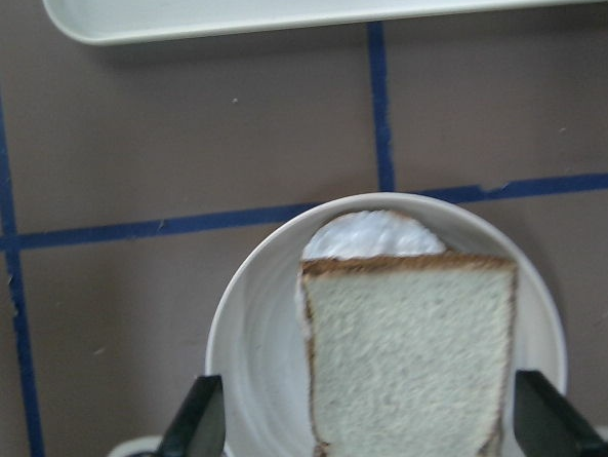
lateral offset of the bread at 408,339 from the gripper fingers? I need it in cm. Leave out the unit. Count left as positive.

-2.7

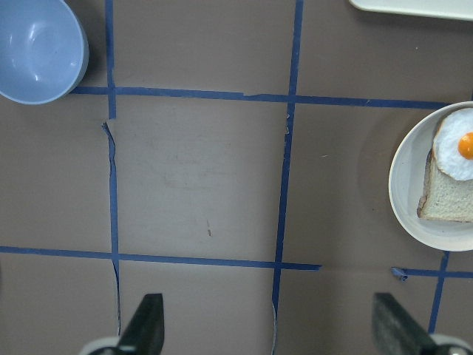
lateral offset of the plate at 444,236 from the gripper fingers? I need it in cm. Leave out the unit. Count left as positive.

-27.8

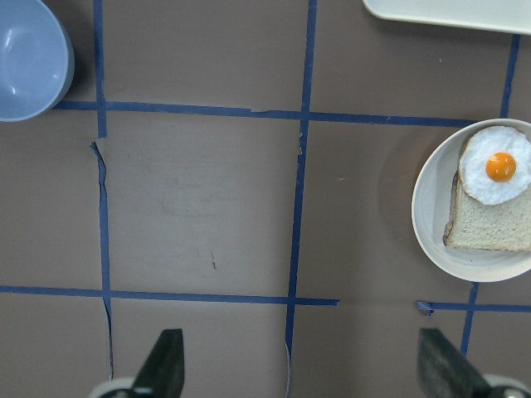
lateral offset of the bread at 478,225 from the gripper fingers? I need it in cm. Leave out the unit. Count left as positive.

-24.7

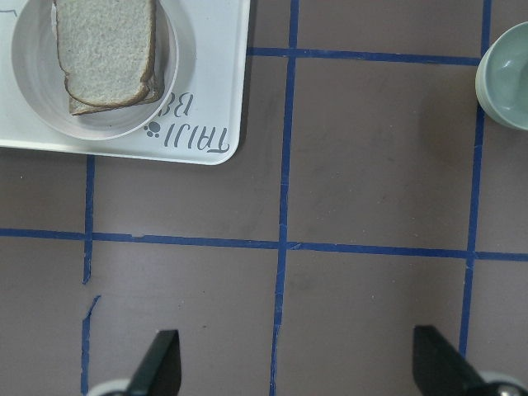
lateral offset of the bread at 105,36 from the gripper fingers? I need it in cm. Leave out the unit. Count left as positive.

19.0

